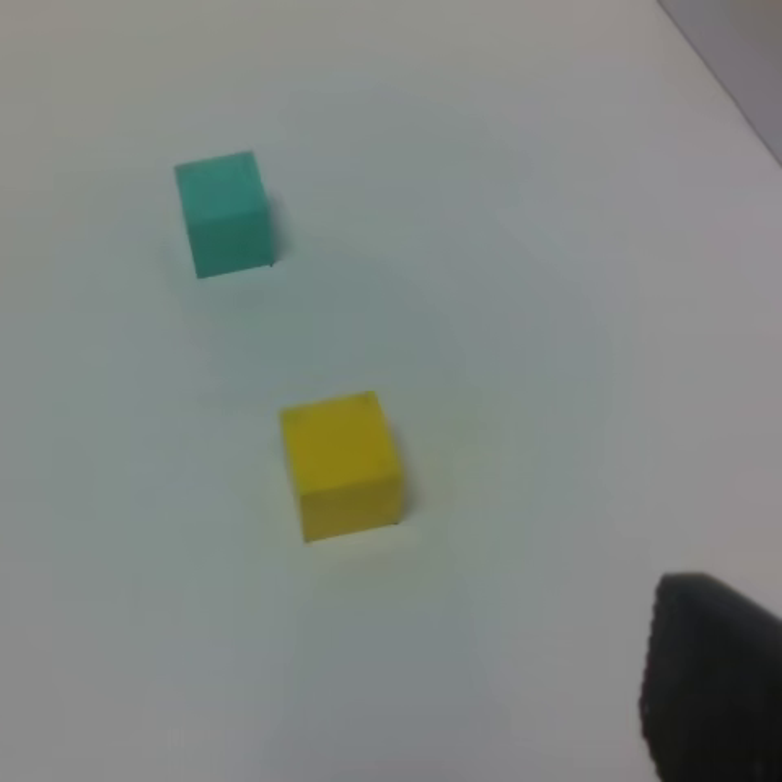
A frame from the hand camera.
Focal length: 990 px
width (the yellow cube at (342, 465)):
4.1 cm.
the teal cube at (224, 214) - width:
4.0 cm.
